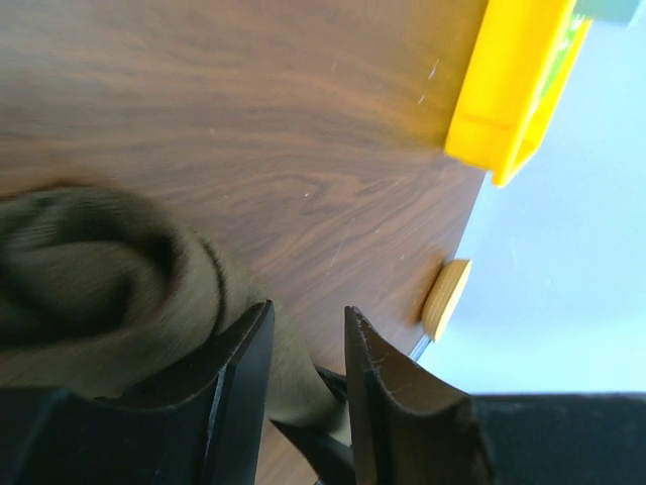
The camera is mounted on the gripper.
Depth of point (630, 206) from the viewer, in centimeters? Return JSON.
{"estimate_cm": 62}
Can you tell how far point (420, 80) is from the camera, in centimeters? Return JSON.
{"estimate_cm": 26}
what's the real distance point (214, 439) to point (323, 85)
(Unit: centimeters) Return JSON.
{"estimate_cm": 14}
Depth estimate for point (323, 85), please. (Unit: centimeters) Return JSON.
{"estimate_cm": 17}
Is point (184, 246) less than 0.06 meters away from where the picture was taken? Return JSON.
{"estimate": false}
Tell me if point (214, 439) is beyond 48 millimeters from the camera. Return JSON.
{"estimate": true}
